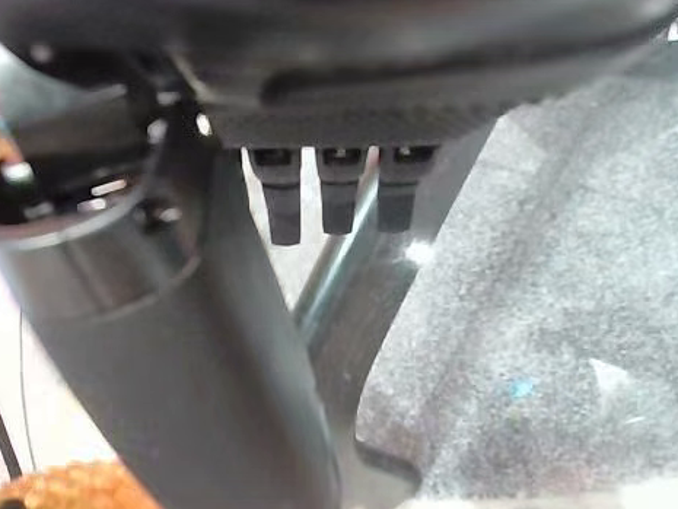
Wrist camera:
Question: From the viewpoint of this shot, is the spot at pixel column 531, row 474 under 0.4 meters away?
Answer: no

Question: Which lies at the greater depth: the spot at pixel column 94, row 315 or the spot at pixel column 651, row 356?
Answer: the spot at pixel column 651, row 356

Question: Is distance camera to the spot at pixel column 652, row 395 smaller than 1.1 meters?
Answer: yes

